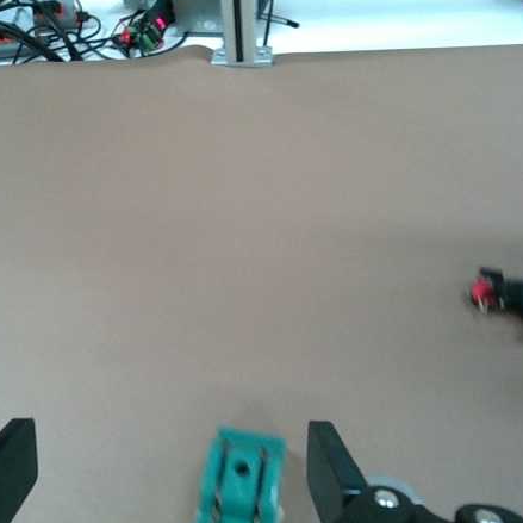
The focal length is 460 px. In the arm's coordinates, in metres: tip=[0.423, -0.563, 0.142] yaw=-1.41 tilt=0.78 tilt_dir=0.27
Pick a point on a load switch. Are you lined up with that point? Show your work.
Load switch: at (238, 487)
Spot straight below the gripper: (205, 514)
Error right in the picture ≈ 0.019 m
Error up in the picture ≈ 0.010 m
Picture right, in the arm's axes = (cos(yaw), sin(yaw)) = (cos(-1.41), sin(-1.41)) = (0.160, -0.987)
Picture up, in the arm's axes = (-sin(yaw), cos(yaw)) = (0.987, 0.160)
Move = error right × picture right + error up × picture up = 0.019 × (0.160, -0.987) + 0.010 × (0.987, 0.160) = (0.013, -0.017) m
Goal = tip + move = (0.423, -0.563) + (0.013, -0.017) = (0.436, -0.580) m
Distance to move = √(0.013² + (-0.017)²) = 0.021 m
Lined up (within 0.02 m)? 0.021 ≥ 0.02, so no
